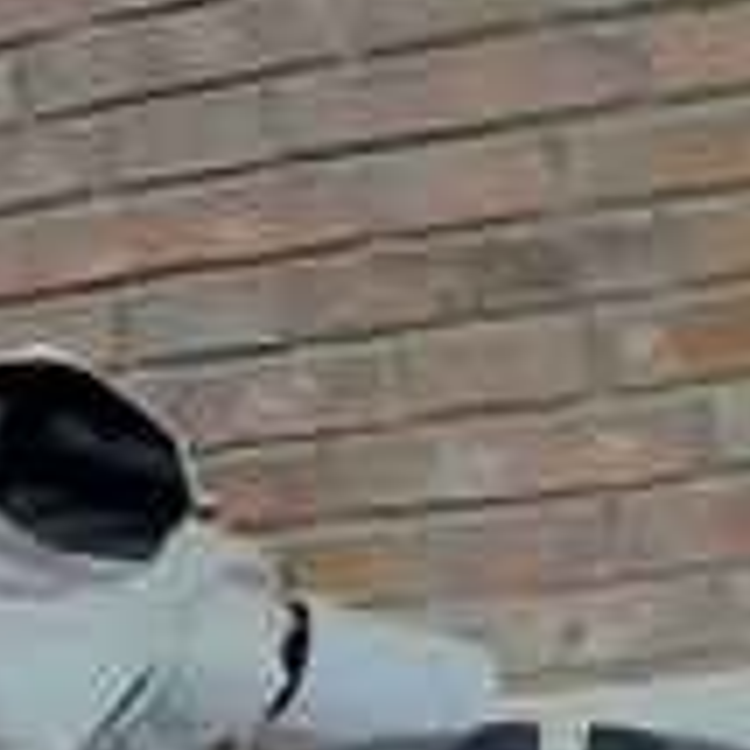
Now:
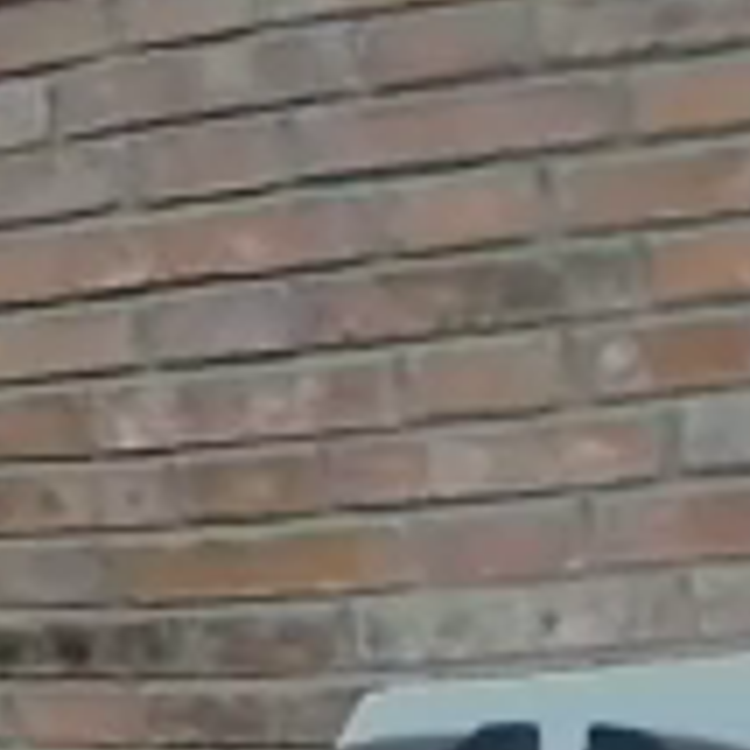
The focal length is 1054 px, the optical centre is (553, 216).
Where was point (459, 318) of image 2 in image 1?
[465, 303]
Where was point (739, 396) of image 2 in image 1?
out of view
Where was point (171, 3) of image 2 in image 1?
out of view
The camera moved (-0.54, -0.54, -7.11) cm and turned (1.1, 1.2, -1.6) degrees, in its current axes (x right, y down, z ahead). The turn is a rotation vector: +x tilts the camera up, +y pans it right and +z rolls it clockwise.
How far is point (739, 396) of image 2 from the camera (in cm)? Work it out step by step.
In image 1: out of view, so can't triangulate
Depth ≈ 72.4 cm
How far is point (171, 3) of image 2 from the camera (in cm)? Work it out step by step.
In image 1: out of view, so can't triangulate
Depth ≈ 76.0 cm
